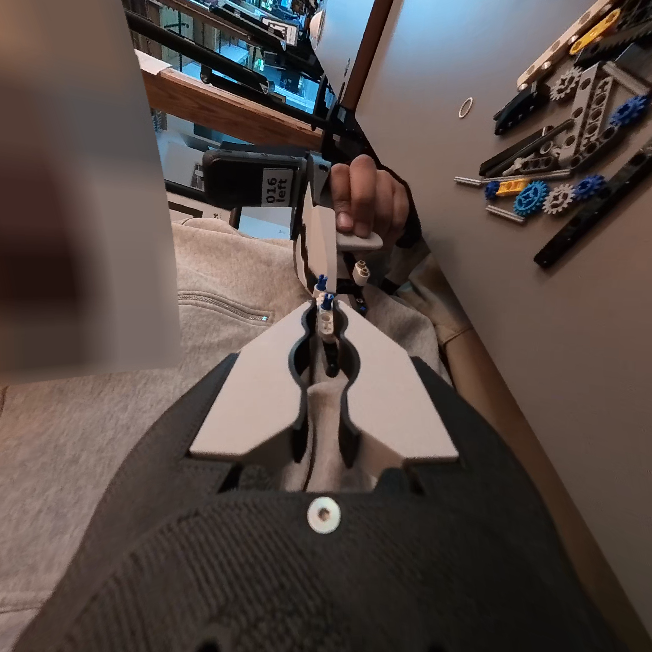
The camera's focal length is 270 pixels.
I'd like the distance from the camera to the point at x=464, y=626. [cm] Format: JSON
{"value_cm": 3.8}

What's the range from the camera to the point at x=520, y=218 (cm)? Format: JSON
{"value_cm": 19.1}

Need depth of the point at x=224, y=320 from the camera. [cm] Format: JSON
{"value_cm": 28.9}

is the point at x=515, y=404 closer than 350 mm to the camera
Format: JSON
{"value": true}

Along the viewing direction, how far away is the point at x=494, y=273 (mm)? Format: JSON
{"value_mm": 208}

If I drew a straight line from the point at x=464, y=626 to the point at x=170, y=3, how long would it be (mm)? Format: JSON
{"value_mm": 6435}

